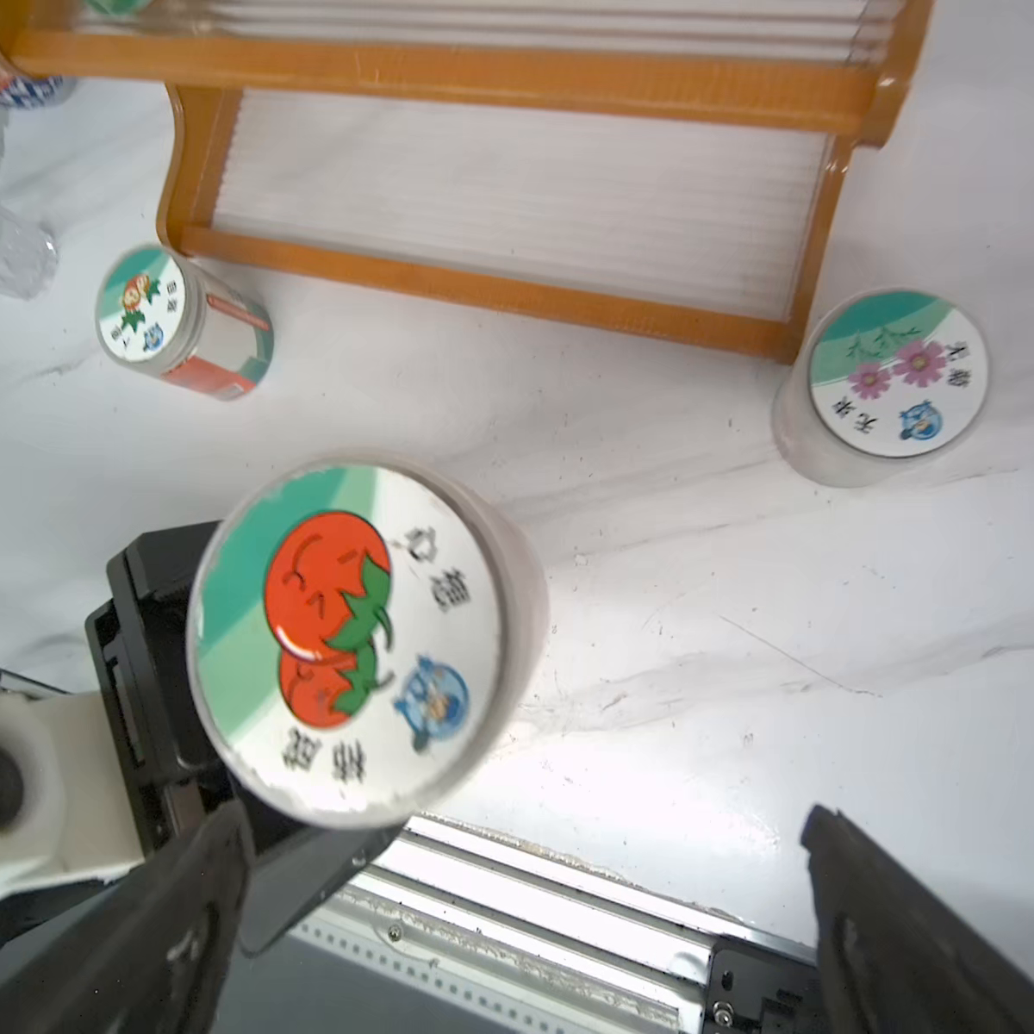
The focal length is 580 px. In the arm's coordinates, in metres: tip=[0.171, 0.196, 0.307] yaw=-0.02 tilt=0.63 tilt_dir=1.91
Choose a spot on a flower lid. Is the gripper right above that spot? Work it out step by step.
Flower lid: pixel (897, 375)
Spot straight below the gripper: (638, 655)
Offset right in the picture ≈ 0.130 m
Offset up in the picture ≈ 0.136 m
Picture right, in the arm's axes = (cos(yaw), sin(yaw)) = (cos(-0.02), sin(-0.02)) = (1.000, -0.020)
Picture up, in the arm's axes = (-sin(yaw), cos(yaw)) = (0.020, 1.000)
Move = offset right · picture right + offset up · picture up = 0.130 · (1.000, -0.020) + 0.136 · (0.020, 1.000) = (0.133, 0.133) m
New position = tip + move = (0.171, 0.196) + (0.133, 0.133) = (0.304, 0.329) m
Length of the move = √(0.133² + 0.133²) = 0.188 m
Lined up (within 0.02 m)? 0.188 ≥ 0.02, so no
